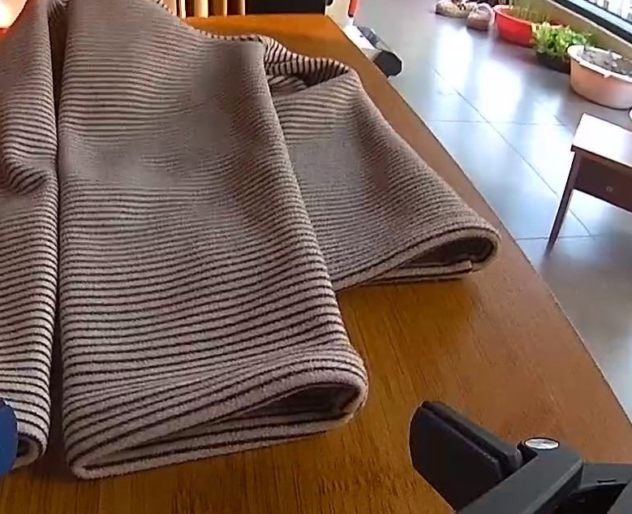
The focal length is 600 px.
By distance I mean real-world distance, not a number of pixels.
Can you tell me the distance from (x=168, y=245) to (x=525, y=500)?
0.596 feet

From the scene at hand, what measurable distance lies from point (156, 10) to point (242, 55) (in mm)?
66

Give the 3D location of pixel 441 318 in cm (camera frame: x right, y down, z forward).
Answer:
(4.9, 2.4, 23.3)

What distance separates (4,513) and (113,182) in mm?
157

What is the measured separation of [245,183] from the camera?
0.883 feet

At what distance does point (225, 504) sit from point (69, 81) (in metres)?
0.247

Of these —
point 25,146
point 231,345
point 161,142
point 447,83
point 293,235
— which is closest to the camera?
point 231,345

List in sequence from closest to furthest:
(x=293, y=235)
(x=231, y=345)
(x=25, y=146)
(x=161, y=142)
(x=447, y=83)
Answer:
1. (x=231, y=345)
2. (x=293, y=235)
3. (x=25, y=146)
4. (x=161, y=142)
5. (x=447, y=83)

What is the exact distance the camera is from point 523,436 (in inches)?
7.42

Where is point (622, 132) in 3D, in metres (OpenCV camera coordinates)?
(0.713, -0.278, 1.247)

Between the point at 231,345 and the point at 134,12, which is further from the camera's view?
the point at 134,12

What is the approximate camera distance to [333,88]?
0.356 m

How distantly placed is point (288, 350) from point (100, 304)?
2.65 inches

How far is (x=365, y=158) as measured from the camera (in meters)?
0.314

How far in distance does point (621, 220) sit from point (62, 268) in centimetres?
147.0

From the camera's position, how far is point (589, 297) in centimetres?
114.7

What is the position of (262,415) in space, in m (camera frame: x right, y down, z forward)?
(-0.015, 0.047, 0.176)

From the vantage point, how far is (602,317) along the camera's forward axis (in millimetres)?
1098

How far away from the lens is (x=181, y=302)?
8.09 inches

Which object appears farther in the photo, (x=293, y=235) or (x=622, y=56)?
(x=622, y=56)

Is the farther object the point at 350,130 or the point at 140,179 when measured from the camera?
the point at 350,130

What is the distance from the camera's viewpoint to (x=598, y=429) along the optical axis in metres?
0.192

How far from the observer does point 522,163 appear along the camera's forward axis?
158.9 cm
